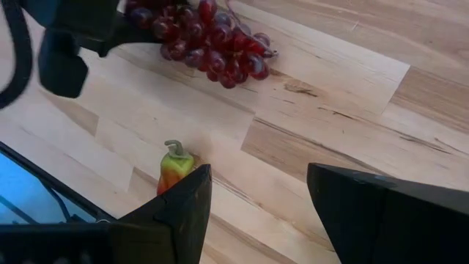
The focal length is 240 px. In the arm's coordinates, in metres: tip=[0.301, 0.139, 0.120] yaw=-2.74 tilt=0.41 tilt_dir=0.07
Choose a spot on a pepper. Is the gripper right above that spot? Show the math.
Pepper: at (175, 168)
Spot straight below the gripper: (302, 124)
Error right in the image ≈ -0.116 m
Error up in the image ≈ -0.046 m
Image right, in the arm's axes = (cos(yaw), sin(yaw)) = (cos(-2.74), sin(-2.74)) = (-0.920, -0.391)
Image up, in the arm's axes = (-sin(yaw), cos(yaw)) = (0.391, -0.920)
Move = error right × image right + error up × image up = -0.116 × (-0.920, -0.391) + (-0.046) × (0.391, -0.920) = (0.089, 0.088) m
New position = tip + move = (0.301, 0.139) + (0.089, 0.088) = (0.390, 0.227) m
Length of the move = √(0.089² + 0.088²) = 0.125 m
Lined up (within 0.02 m)? 0.125 ≥ 0.02, so no
